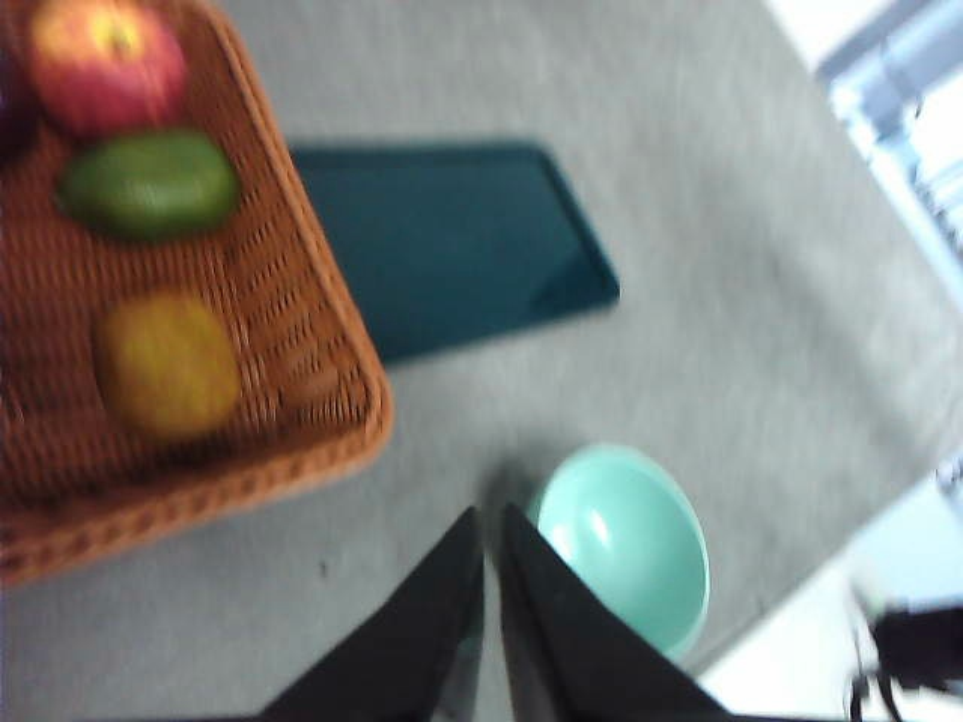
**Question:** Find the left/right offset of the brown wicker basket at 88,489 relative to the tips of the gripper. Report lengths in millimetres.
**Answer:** Left 181 mm

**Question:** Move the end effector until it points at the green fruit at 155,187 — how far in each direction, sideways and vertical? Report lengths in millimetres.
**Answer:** Left 162 mm; up 34 mm

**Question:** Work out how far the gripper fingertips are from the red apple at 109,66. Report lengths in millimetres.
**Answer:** 317 mm

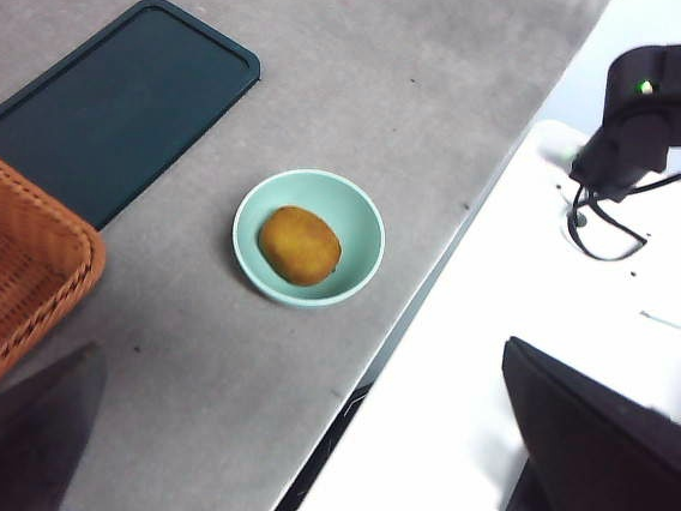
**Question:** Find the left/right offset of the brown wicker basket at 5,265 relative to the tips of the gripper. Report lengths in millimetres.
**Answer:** Left 242 mm

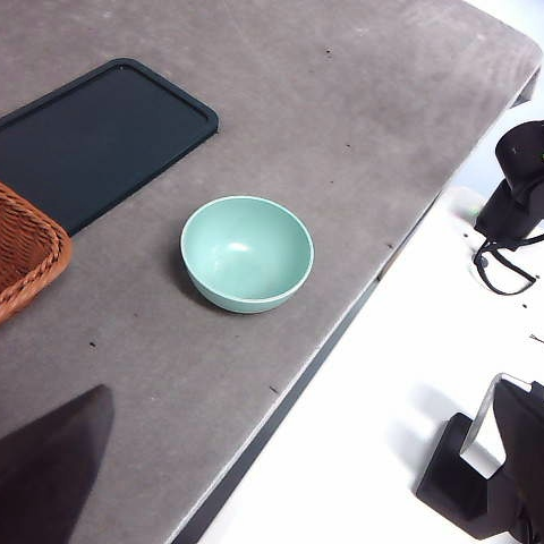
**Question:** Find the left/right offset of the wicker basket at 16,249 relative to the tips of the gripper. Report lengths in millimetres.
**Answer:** Left 248 mm

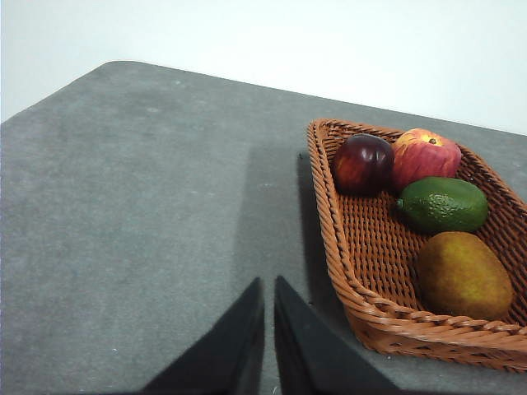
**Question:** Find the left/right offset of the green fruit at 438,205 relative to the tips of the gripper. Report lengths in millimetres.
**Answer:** Right 150 mm

